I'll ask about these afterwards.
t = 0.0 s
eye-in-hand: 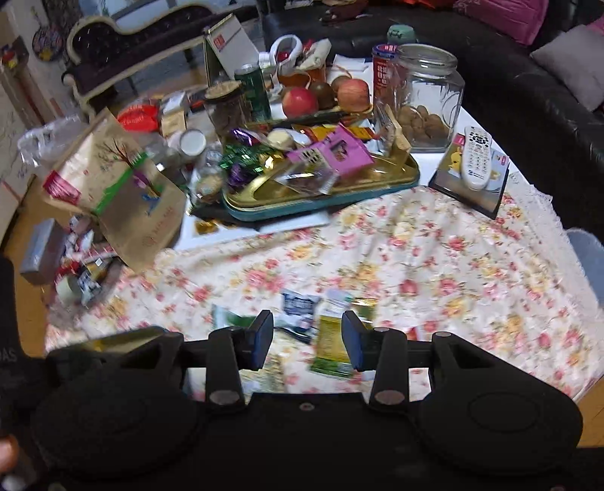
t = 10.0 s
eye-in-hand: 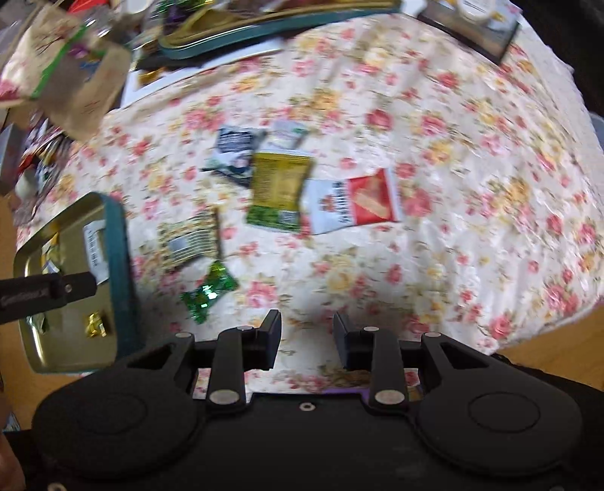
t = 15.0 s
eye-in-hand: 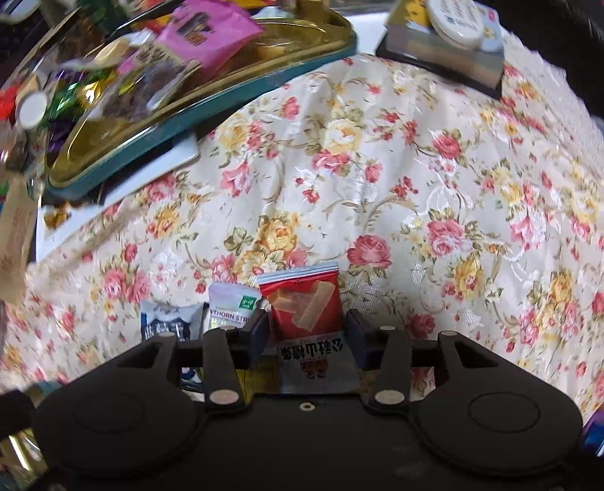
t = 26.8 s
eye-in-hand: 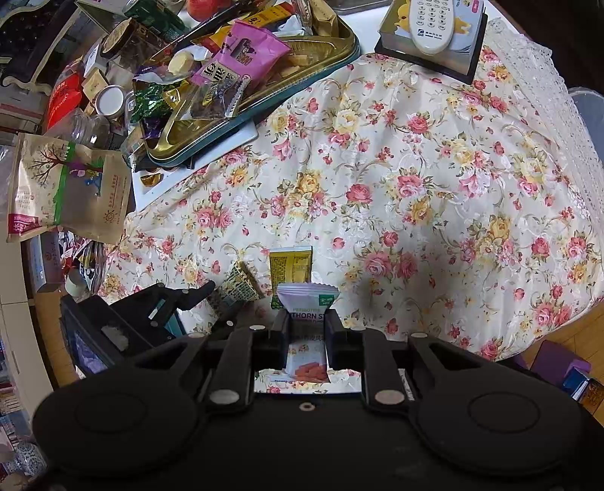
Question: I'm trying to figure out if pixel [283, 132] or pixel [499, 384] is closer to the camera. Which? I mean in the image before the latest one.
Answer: pixel [499, 384]

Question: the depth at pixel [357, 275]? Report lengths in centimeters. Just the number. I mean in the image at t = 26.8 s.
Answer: 29.0

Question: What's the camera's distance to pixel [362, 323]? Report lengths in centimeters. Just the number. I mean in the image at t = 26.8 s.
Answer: 28.8

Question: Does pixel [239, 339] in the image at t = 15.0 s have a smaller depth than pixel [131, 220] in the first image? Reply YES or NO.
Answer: YES

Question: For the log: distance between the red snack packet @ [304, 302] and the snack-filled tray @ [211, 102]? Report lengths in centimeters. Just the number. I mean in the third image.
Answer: 15.0

